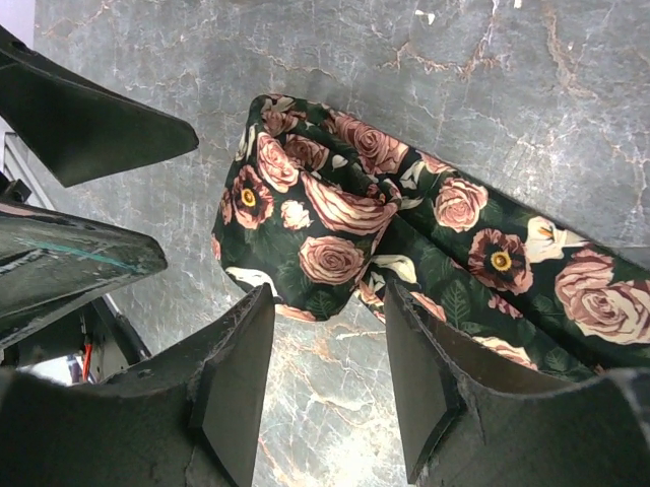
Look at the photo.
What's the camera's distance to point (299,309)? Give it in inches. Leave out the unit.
6.5
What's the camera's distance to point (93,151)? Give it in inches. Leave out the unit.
8.3
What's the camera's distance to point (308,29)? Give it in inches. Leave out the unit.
7.9
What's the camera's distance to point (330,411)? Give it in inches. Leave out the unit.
8.6
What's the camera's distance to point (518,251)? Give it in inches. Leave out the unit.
5.6
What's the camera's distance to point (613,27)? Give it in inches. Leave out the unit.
4.8
